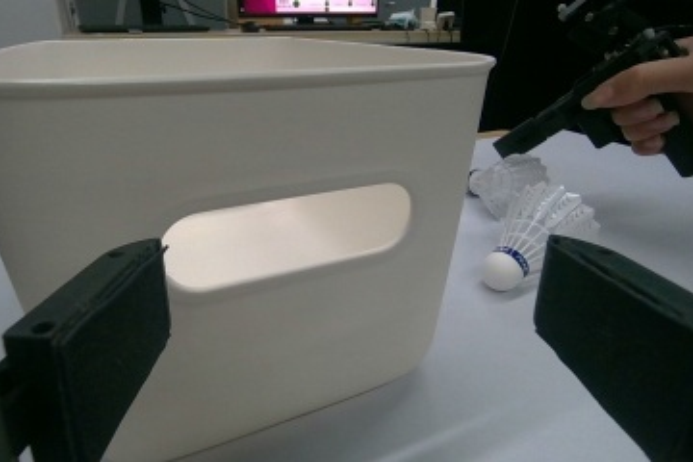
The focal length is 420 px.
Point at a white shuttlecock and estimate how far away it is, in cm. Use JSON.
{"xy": [547, 212], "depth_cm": 28.1}
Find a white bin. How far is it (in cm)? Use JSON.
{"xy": [128, 137], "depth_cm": 10.4}
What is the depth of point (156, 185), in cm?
11.2
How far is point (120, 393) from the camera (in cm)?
7.3
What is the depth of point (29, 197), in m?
0.11
